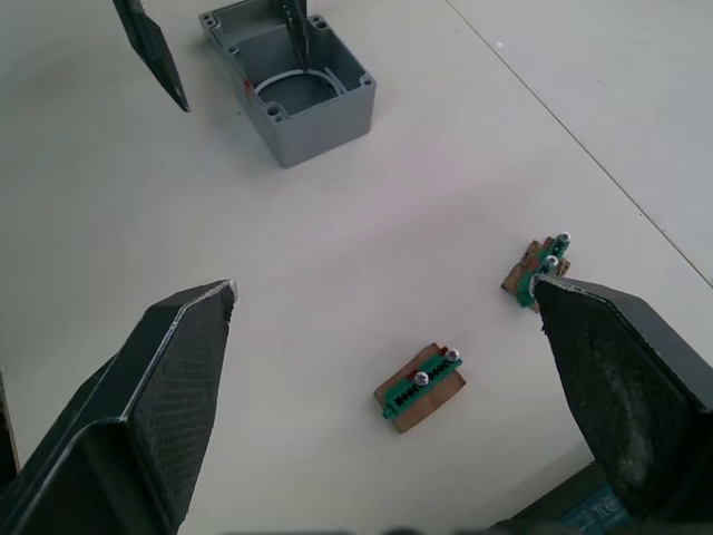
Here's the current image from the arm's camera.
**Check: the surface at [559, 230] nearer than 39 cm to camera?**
yes

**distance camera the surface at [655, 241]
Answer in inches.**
10.7 in

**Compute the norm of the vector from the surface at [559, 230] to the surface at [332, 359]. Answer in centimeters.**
16.2 cm

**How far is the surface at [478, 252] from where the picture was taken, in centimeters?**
26.9 cm

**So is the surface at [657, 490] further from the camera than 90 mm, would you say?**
no

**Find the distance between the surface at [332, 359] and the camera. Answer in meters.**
0.236 m

